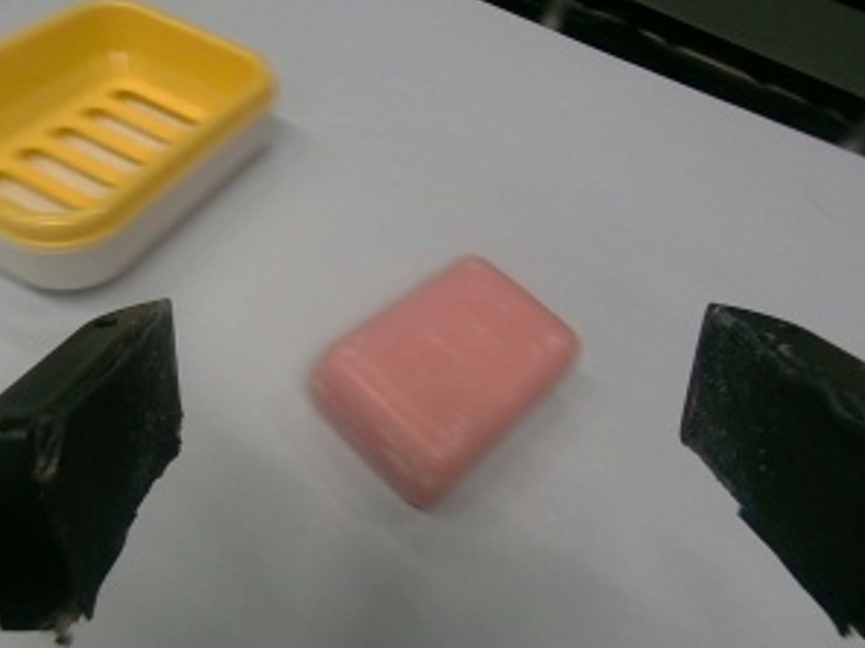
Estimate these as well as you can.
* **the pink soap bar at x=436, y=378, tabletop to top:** 31mm
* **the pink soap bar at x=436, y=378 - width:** 51mm
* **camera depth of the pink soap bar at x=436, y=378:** 184mm
